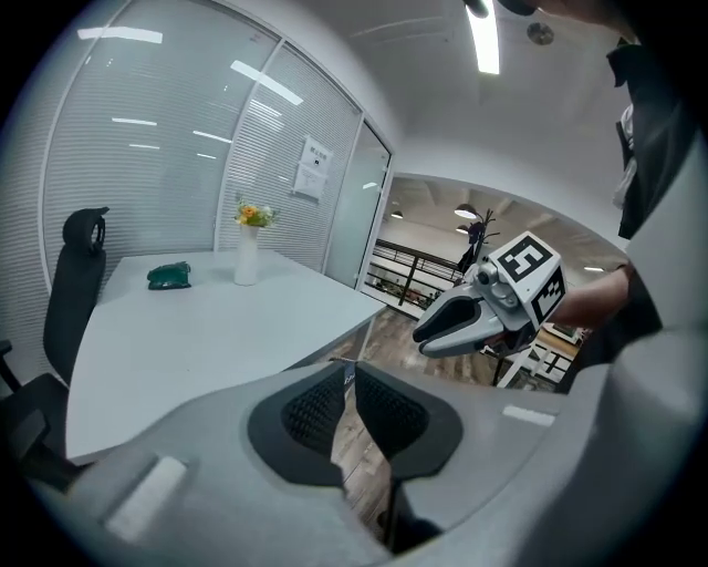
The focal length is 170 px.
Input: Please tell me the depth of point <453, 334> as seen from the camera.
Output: Approximately 17 cm
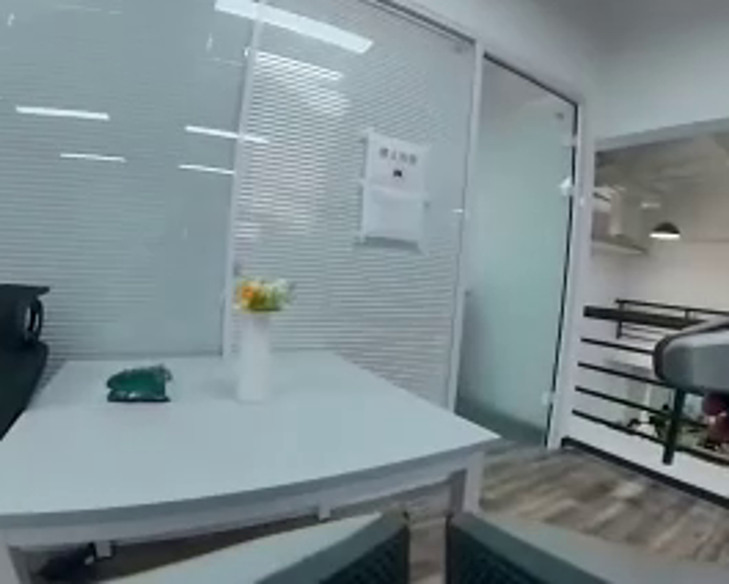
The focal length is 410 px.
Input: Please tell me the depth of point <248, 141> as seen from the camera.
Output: Approximately 158 cm
